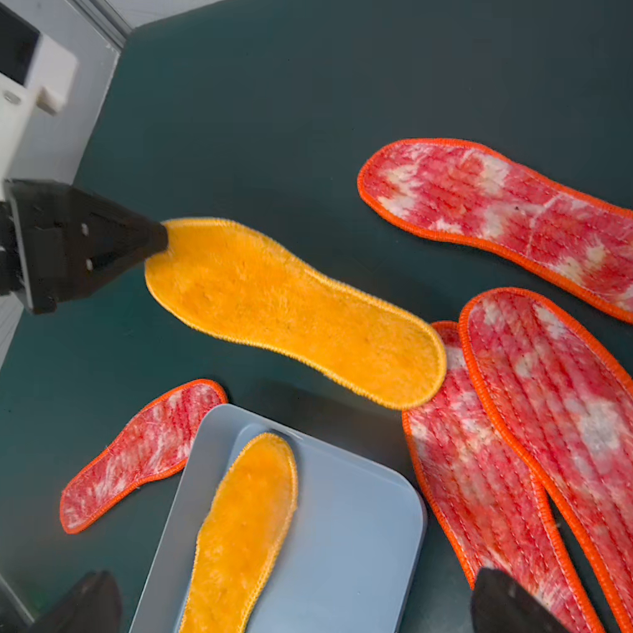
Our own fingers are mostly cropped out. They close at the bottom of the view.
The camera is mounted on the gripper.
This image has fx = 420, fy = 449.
Q: What is the forward (approach-axis) distance from the jaw tips to the red-and-white insole at pixel [565, 404]?
A: That'd be 14.8 cm.
Q: Along the approach axis only, how far from the fingertips to the slanted yellow insole at pixel [241, 536]?
A: The slanted yellow insole at pixel [241, 536]: 17.1 cm.
Q: To center the gripper on the slanted yellow insole at pixel [241, 536], go left or right?
A: My answer: left.
Q: The red-and-white insole at pixel [565, 404], left or right of the fingertips, and how much?
A: Should be 16.2 cm to the right.
